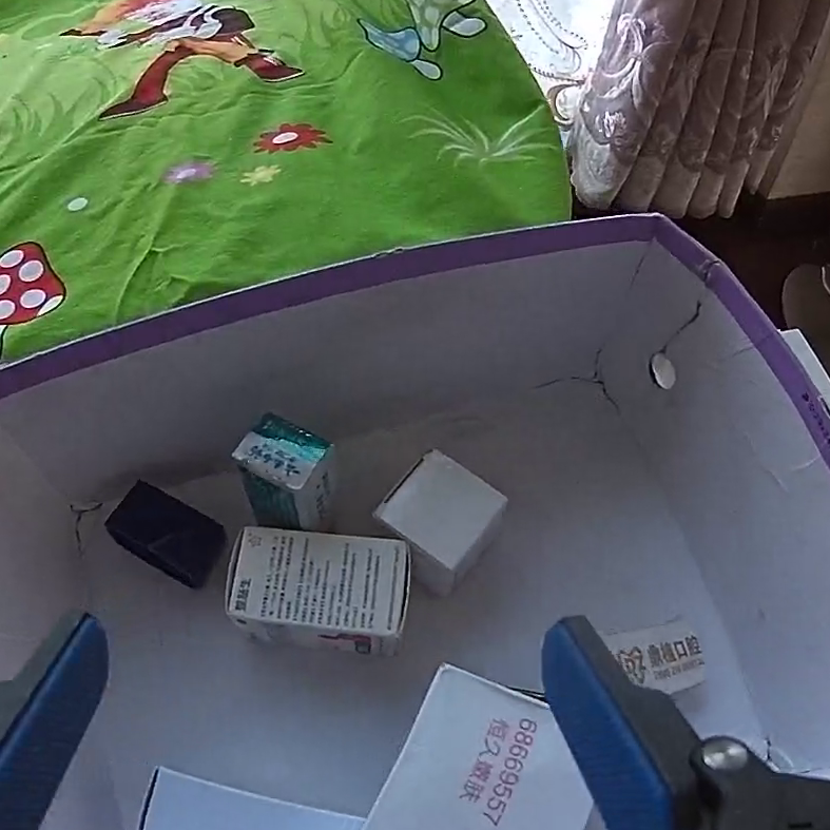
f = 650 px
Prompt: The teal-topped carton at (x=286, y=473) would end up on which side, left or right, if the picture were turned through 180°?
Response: right

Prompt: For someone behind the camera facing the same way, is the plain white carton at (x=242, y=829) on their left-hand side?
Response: yes

